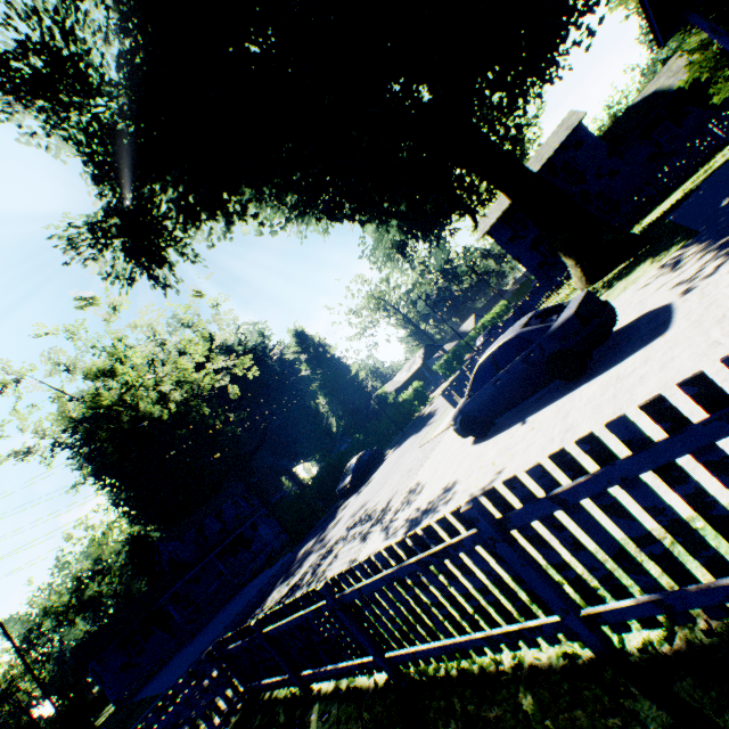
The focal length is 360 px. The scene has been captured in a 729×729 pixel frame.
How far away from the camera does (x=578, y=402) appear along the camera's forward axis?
21.4 ft

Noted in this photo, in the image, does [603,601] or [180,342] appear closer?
[603,601]

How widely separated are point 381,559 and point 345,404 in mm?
39661

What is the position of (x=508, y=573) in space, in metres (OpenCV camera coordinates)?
(1.08, 1.57, 2.74)

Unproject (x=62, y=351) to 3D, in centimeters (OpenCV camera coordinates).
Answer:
(-2055, -89, 2477)

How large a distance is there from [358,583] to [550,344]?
6114mm

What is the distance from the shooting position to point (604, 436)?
4.83 meters

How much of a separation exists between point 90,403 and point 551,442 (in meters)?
28.2

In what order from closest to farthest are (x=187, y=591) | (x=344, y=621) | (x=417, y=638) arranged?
(x=417, y=638)
(x=344, y=621)
(x=187, y=591)

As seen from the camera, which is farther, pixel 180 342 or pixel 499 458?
pixel 180 342

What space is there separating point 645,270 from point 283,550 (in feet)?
110

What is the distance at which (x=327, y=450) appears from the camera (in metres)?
76.7

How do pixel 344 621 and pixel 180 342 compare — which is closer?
pixel 344 621

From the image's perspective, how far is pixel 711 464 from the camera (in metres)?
1.82

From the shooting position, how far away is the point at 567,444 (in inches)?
216

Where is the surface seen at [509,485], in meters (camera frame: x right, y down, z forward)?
(0.98, 0.82, 2.47)

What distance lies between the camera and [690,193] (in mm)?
16219

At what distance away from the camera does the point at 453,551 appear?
291 cm

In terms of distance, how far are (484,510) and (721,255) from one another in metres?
7.91

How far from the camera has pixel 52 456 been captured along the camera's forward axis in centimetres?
2678

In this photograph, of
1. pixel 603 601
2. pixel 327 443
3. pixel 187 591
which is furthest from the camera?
pixel 327 443

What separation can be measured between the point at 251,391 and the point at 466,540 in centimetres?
5266

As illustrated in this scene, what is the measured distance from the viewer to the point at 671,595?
2.11m
